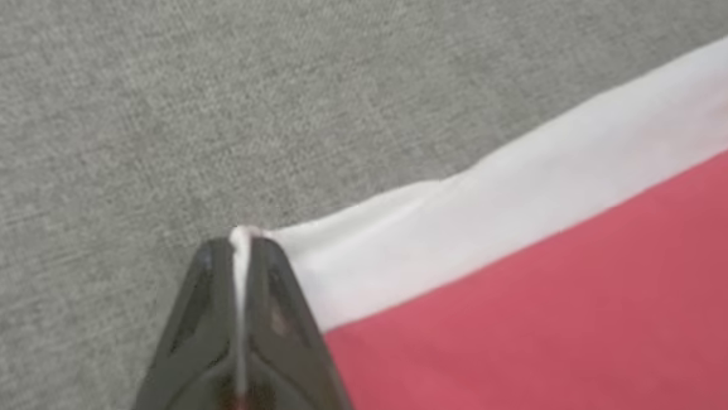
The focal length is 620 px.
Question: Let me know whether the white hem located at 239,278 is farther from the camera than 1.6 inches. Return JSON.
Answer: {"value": true}

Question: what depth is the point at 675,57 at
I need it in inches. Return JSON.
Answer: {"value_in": 6.1}

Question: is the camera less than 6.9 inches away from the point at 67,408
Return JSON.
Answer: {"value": true}

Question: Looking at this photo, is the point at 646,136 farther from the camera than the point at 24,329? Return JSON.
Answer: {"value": true}

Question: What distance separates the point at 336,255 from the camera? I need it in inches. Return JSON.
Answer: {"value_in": 4.1}

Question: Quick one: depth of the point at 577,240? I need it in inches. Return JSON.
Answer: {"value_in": 4.7}

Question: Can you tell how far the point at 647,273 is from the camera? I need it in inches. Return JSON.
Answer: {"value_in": 4.8}

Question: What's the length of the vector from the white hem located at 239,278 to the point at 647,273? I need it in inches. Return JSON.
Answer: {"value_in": 3.0}

